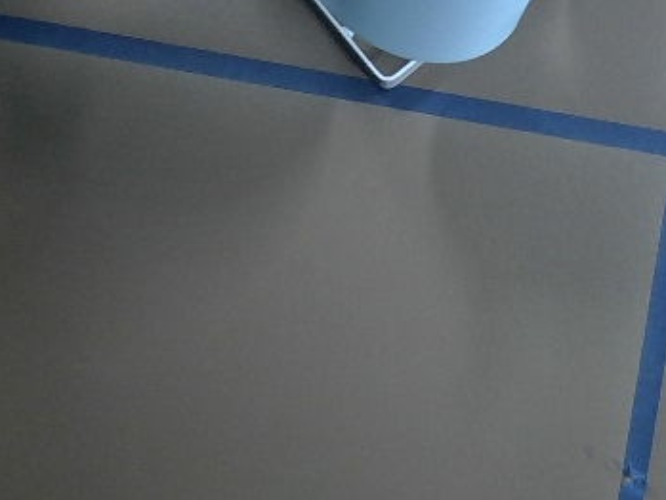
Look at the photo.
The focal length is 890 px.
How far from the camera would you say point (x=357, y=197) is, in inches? 13.8 inches
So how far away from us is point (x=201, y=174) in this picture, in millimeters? 354 millimeters
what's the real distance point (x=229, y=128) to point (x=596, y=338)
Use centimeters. 16.7 centimeters
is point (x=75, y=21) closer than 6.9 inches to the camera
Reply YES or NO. NO
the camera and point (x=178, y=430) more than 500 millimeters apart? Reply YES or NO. NO
